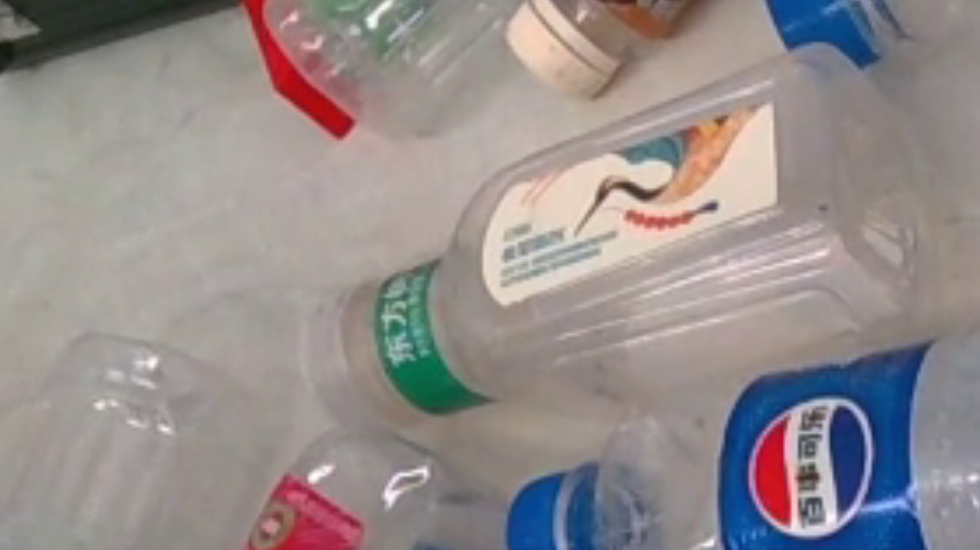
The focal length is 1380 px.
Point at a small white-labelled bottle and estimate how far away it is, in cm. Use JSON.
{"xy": [729, 232], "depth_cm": 28.0}
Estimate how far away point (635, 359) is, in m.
0.304
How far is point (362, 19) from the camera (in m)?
0.402
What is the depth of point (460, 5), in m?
0.408
